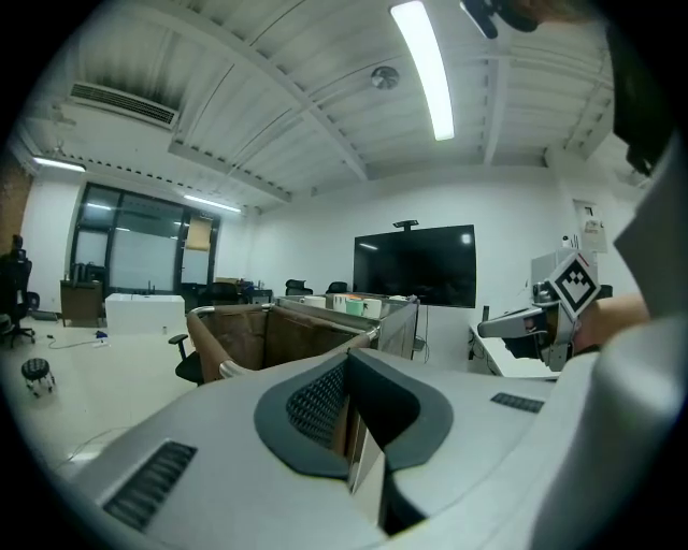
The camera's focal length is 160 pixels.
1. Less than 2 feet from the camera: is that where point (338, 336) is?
Yes
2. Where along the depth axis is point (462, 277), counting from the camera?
3.9 feet
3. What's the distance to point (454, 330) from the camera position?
5.2 feet
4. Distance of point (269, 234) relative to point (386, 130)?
10.3 feet
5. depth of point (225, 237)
11.5 feet
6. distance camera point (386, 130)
5.0 feet
